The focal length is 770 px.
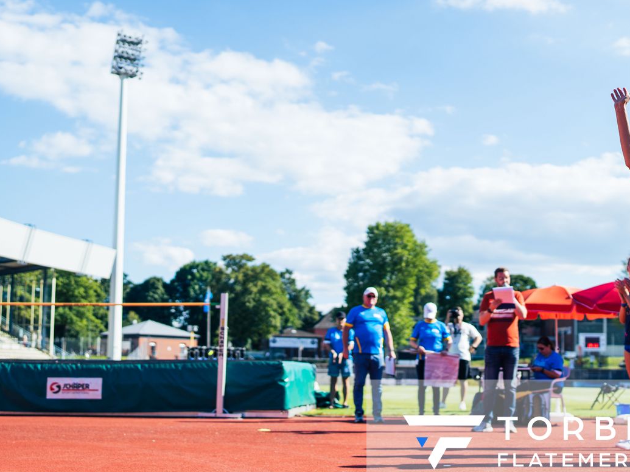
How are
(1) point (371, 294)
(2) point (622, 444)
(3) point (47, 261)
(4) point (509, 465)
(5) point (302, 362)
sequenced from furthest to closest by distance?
(3) point (47, 261) > (5) point (302, 362) > (1) point (371, 294) > (2) point (622, 444) > (4) point (509, 465)

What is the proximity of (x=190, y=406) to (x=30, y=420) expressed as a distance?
2.54m

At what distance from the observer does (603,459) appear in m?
7.54

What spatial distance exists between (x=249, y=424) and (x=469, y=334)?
16.2ft

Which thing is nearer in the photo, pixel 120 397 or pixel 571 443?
pixel 571 443

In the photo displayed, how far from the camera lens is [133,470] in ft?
21.6

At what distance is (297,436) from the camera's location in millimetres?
9441

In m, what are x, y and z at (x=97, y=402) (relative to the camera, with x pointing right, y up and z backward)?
(-3.83, -2.95, -13.72)

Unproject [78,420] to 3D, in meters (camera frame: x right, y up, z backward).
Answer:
(-3.75, -2.96, -12.41)

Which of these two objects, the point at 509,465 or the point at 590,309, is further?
the point at 590,309

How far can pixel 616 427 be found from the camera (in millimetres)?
12288

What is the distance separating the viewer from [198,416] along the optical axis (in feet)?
43.0

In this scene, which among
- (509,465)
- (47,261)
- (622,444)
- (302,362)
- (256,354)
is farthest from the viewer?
(256,354)

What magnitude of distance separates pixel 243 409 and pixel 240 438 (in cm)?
413

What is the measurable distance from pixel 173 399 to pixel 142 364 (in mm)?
834

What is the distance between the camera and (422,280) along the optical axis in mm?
74022

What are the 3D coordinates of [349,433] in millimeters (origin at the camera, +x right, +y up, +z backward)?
(452, -2571, -9846)

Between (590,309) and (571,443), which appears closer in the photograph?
(571,443)

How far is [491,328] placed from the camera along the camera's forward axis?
958 centimetres

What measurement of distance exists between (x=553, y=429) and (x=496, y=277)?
3019 millimetres

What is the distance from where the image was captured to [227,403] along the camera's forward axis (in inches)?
522

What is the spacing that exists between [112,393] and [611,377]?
38.5 metres

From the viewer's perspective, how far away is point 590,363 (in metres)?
64.4
